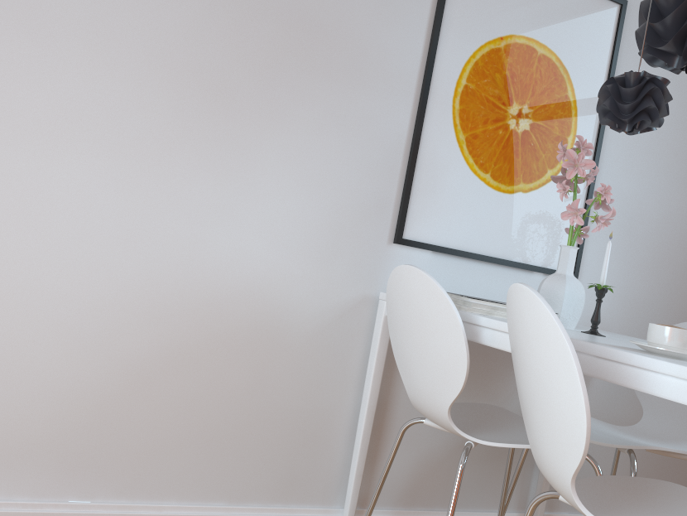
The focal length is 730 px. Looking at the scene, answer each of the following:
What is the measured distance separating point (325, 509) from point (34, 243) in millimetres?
1227

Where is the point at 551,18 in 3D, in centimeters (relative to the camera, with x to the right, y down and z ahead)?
(73, -84, 262)

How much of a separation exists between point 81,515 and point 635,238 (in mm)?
2208

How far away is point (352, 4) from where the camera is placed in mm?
2267

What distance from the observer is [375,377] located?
7.67ft

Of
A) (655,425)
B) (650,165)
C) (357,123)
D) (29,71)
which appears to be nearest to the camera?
(29,71)

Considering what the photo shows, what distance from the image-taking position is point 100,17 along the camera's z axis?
1.92 m

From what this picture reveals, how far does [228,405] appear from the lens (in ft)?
7.18

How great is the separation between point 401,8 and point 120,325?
132 cm

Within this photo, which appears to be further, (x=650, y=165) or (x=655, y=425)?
(x=650, y=165)

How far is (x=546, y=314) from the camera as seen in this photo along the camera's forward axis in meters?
1.40

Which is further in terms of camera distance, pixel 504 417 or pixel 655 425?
pixel 655 425

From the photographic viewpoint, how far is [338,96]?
2273mm

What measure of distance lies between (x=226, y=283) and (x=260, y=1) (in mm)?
836

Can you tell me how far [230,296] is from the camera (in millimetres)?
2162

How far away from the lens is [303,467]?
2323 mm

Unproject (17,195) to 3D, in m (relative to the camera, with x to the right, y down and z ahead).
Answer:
(-0.85, -0.16, 1.86)

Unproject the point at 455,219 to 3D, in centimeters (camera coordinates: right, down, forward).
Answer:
(38, -13, 250)

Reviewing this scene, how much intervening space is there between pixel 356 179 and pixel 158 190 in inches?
25.0

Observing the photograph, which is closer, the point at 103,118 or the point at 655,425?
the point at 103,118

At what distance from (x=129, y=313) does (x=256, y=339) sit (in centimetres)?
39

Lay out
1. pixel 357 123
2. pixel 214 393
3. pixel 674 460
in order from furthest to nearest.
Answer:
1. pixel 674 460
2. pixel 357 123
3. pixel 214 393

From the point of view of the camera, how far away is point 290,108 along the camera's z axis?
220 centimetres
